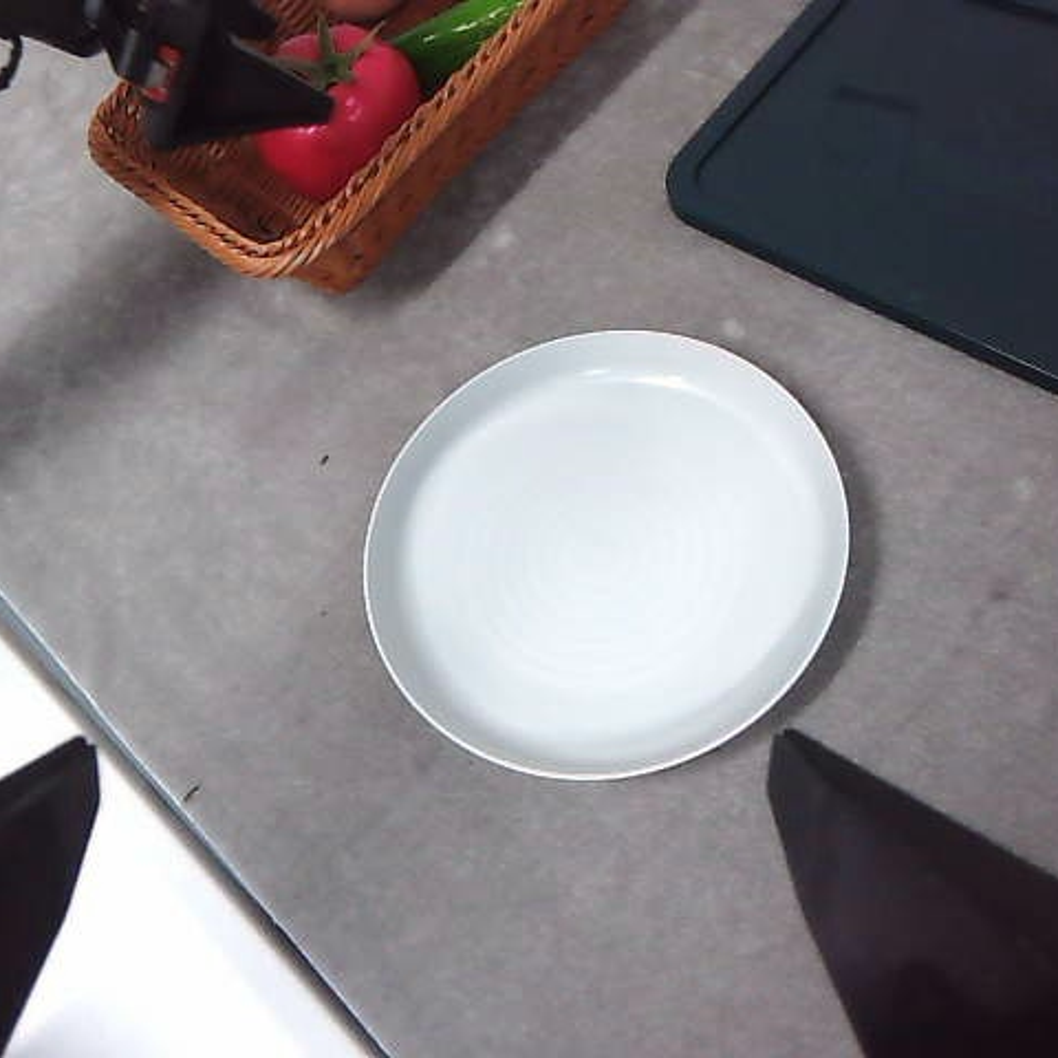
Query: Suppose the tomato at x=369, y=78 gets flicked horizontally so it crosses the whole picture before leaving. Does it go right or left?
Result: right
Query: Which half of the photo could you skip when looking for the part of the dark tray at x=918, y=153, right or left?
Result: left
Query: Suppose the picture is rotated 270 degrees clockwise. Is the dark tray at x=918, y=153 then in the top or bottom half?
Result: top
Query: Would the tomato at x=369, y=78 be left of centre in a horizontally flipped copy of this image?
Result: no
